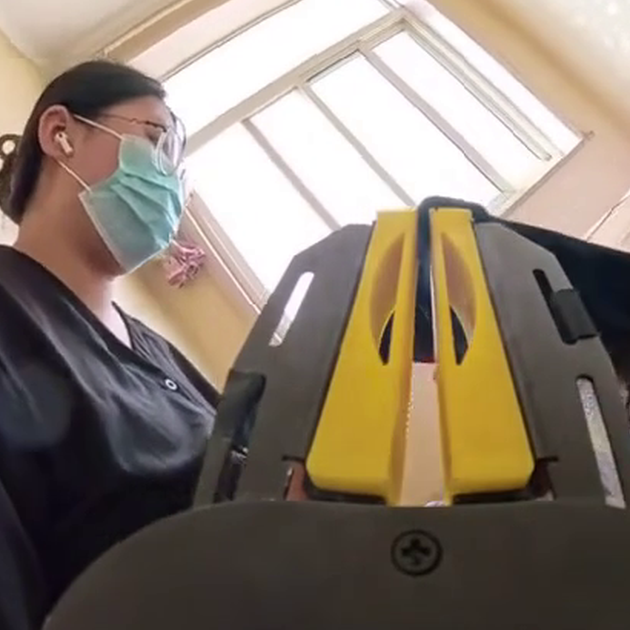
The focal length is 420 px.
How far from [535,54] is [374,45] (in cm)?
124.5

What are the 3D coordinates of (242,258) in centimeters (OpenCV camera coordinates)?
(-47.2, -34.8, 270.3)

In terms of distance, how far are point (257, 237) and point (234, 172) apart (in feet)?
1.669

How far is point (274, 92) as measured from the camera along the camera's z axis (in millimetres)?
2792

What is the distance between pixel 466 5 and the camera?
242.4 cm

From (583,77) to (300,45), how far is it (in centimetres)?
215.3

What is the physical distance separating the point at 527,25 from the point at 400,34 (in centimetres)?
101.2

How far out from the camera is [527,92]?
2346 millimetres

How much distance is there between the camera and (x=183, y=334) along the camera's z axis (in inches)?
100.51

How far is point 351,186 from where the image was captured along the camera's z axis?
268.4 centimetres

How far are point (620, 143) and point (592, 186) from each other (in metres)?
0.441

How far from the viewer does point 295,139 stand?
2780mm

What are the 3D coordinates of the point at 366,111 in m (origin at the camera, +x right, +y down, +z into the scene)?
(0.328, -1.427, 2.729)

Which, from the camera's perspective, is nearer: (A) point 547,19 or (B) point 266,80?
(A) point 547,19

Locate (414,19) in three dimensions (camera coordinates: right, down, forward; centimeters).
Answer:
(69.5, -229.2, 269.0)

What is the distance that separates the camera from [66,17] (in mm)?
2248

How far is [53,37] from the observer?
7.612ft

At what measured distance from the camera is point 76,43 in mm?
2471

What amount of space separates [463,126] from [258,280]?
1758 mm
